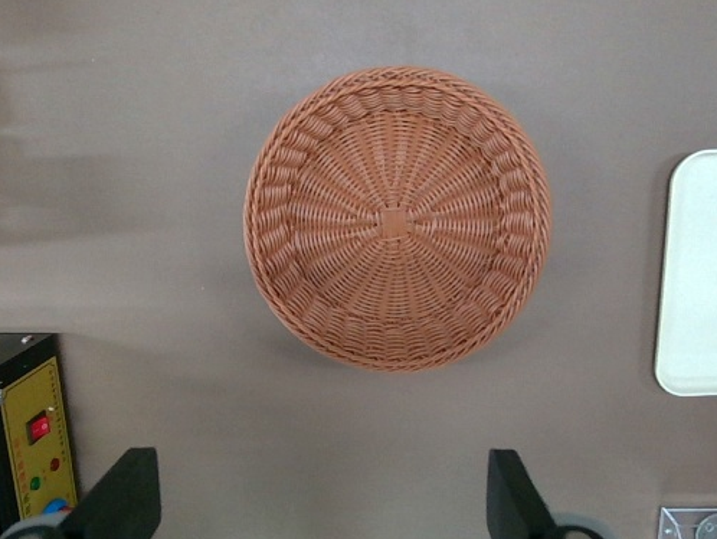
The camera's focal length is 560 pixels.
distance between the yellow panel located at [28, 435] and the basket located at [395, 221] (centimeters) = 43.3
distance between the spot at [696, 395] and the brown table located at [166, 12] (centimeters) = 68.8
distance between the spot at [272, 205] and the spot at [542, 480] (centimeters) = 43.9
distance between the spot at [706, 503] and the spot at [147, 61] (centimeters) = 78.9
